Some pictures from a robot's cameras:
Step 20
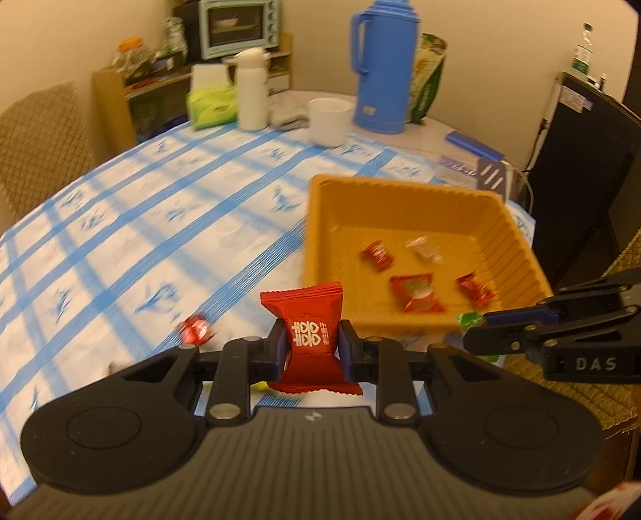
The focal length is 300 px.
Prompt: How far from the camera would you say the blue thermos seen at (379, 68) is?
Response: Looks like 0.549m.

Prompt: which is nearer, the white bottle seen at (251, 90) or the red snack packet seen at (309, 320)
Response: That would be the red snack packet.

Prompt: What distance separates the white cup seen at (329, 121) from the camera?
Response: The white cup seen at (329, 121) sits about 0.524m away.

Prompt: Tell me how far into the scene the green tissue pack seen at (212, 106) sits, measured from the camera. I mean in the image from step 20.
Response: Looks like 0.606m.

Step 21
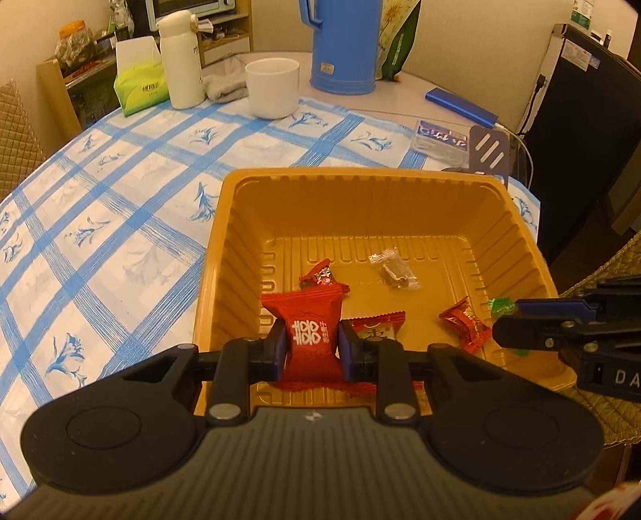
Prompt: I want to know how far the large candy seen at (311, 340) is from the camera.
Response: Around 0.138m.

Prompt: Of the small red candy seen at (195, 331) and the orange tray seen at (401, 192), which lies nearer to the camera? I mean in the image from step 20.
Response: It looks like the small red candy is nearer.

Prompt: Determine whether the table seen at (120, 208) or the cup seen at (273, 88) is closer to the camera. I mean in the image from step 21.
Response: Looks like the table.

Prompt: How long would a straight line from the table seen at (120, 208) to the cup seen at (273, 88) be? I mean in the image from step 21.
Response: My estimate is 0.269m.

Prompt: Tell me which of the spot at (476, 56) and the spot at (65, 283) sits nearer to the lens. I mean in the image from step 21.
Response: The spot at (65, 283) is nearer the lens.

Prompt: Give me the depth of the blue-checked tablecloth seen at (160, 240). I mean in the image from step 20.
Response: Roughly 0.370m from the viewpoint.

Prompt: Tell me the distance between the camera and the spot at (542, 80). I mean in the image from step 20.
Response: Roughly 0.703m from the viewpoint.

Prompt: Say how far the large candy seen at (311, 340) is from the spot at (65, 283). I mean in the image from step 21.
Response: Best guess: 0.295m.

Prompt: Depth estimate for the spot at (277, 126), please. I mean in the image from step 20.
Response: Looks like 0.614m.

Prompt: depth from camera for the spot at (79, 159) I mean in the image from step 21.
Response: The camera is 0.389m from the spot at (79, 159).

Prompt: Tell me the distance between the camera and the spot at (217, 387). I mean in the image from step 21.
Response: Estimated at 0.070m.

